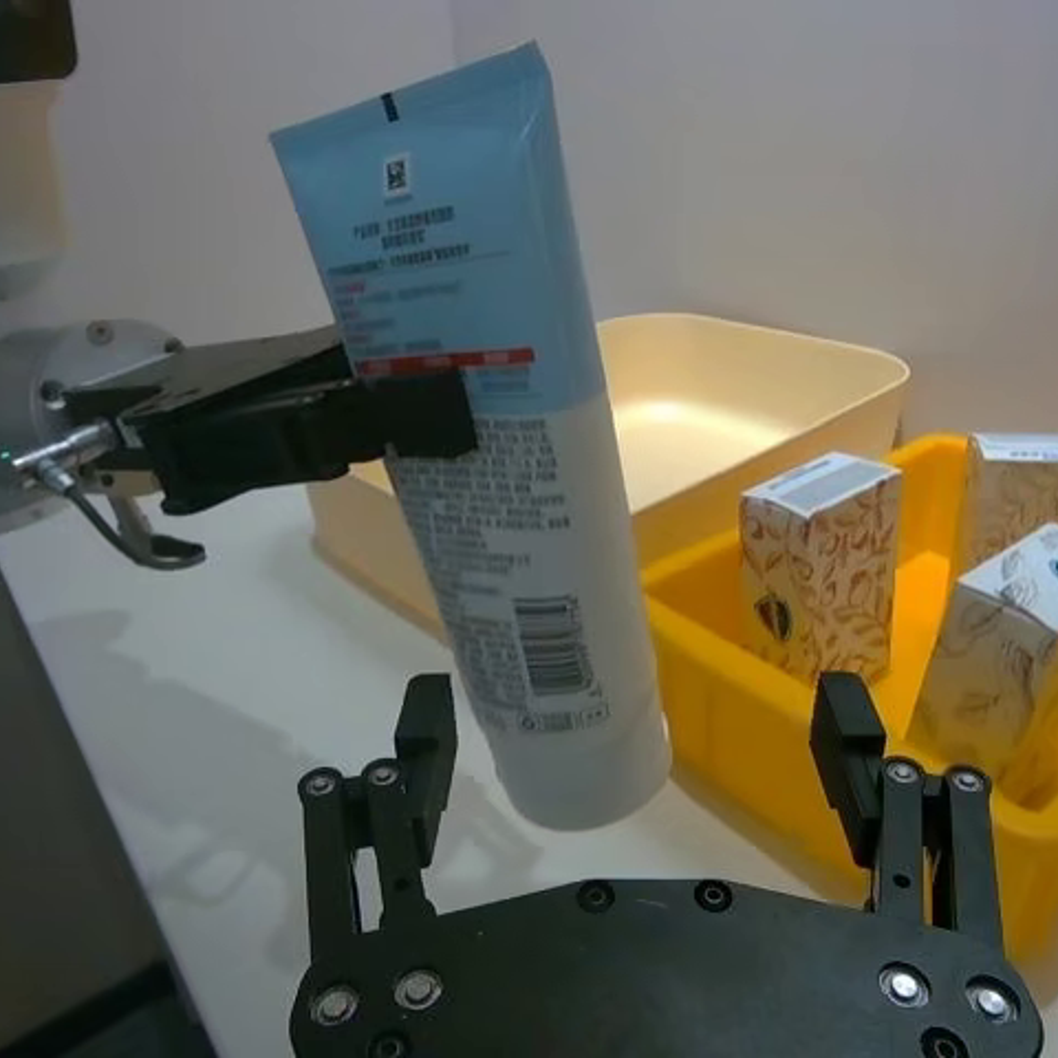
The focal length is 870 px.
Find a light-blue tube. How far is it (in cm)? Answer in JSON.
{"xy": [430, 197], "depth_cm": 16.5}
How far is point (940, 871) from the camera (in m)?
0.135
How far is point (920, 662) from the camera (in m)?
0.402
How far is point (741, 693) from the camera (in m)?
0.289
